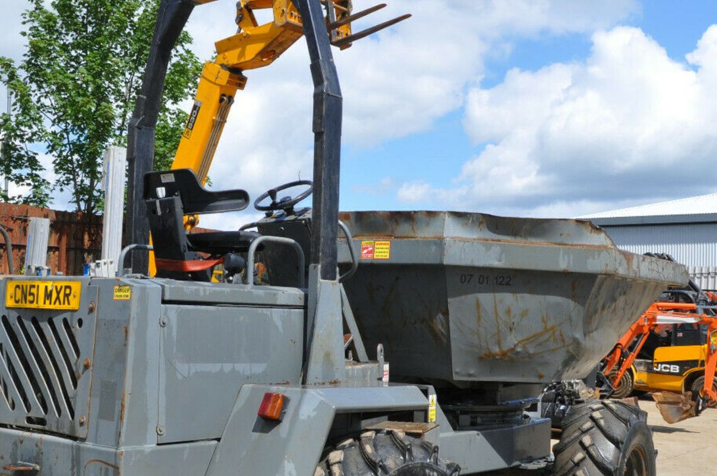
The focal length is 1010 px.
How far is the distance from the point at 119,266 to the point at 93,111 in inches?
581

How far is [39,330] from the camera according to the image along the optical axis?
14.4ft

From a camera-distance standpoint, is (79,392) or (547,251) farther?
(547,251)

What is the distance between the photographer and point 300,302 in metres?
4.66

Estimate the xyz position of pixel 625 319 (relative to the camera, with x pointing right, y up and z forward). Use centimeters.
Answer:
(171, -52, 661)

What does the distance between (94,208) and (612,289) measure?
1523 cm

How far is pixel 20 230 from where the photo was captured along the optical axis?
16700 mm

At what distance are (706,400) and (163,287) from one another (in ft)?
43.6

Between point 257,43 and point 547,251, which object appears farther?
point 257,43

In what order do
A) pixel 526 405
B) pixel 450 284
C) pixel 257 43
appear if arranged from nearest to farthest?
pixel 450 284, pixel 526 405, pixel 257 43

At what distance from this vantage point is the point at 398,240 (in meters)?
5.45

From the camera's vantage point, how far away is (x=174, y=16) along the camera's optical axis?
5.33 meters

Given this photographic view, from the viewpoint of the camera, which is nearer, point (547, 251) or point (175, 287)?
point (175, 287)

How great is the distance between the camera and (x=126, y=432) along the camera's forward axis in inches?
154

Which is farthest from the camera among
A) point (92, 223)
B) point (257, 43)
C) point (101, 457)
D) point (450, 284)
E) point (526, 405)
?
point (92, 223)

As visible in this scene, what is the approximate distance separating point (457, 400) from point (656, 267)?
5.26 ft

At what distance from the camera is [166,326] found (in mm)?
4064

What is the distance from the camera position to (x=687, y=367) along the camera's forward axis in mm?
16249

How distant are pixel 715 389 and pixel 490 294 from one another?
500 inches

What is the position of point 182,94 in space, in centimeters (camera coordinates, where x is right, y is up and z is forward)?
(-349, 284, 1997)

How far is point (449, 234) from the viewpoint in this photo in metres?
5.44

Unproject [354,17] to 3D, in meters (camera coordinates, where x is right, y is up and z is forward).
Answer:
(-0.03, 1.62, 7.55)

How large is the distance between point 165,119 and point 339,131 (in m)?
15.6
